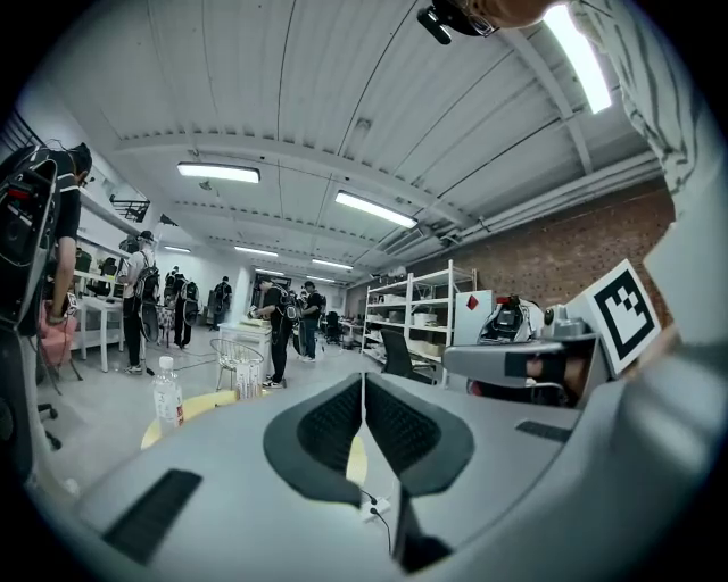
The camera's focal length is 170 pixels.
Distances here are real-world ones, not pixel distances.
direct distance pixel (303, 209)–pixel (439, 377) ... 361.8 cm.
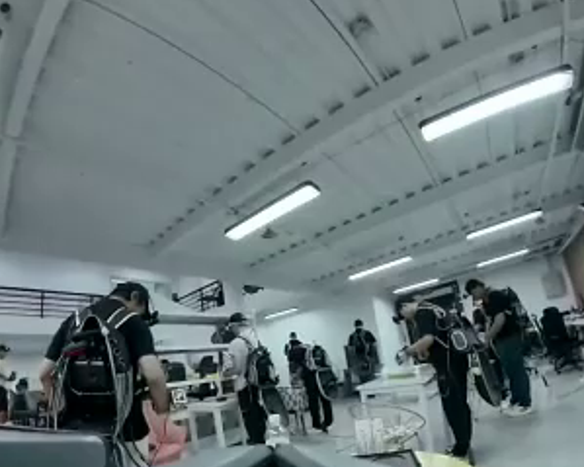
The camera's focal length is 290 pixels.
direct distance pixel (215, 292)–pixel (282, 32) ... 408.0 cm.
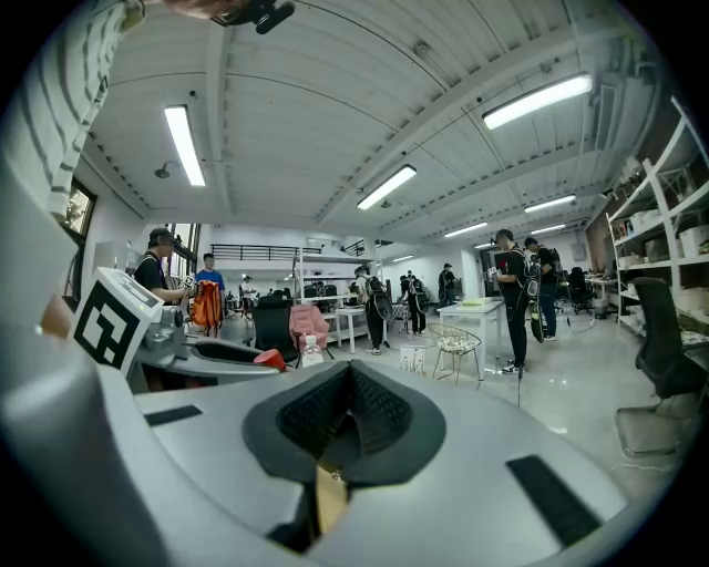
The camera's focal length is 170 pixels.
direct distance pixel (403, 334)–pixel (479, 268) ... 324.4 cm.
